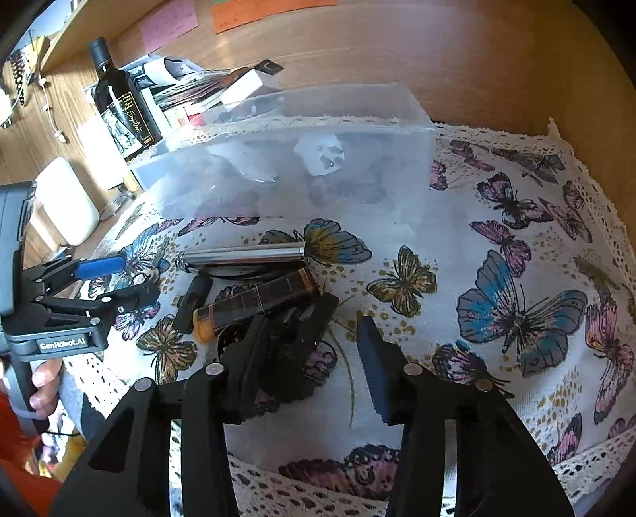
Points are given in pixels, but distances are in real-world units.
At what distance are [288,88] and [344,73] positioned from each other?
0.311 feet

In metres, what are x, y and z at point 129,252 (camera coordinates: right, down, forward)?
(-0.194, -0.012, 0.206)

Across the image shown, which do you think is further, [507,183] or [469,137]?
[469,137]

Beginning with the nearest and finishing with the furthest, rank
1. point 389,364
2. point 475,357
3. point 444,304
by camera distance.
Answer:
point 389,364 → point 475,357 → point 444,304

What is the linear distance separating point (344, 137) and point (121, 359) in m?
0.209

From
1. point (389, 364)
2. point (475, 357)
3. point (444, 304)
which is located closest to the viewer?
point (389, 364)

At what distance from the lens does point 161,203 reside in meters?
0.207

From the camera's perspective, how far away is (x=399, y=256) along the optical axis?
0.148m

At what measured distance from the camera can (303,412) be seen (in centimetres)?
9.9

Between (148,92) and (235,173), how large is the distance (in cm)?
27.2

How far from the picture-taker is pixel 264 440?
0.091 metres

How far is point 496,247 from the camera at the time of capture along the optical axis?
0.449 ft

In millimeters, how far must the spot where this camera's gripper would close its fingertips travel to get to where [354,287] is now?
34

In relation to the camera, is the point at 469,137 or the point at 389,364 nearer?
the point at 389,364

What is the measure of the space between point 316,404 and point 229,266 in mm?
105

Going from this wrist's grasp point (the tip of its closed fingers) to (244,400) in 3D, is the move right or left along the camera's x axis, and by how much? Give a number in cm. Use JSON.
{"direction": "left", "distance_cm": 2.2}

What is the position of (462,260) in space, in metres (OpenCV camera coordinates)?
(0.096, -0.002, 0.137)

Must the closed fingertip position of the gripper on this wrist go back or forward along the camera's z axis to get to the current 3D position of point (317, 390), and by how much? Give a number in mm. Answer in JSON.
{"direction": "back", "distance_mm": 24}

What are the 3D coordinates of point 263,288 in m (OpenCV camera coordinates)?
(-0.028, 0.014, 0.140)

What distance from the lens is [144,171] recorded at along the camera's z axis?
170 mm

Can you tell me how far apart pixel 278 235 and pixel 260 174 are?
4.6 cm

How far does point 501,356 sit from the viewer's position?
94 millimetres

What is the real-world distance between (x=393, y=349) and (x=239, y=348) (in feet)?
0.190

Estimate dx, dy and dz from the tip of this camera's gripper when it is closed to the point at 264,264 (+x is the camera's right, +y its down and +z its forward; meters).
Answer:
(-0.032, -0.036, 0.025)

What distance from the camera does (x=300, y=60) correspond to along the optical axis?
28.3cm

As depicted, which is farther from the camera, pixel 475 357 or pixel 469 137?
pixel 469 137

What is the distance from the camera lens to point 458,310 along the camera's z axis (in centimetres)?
11.7
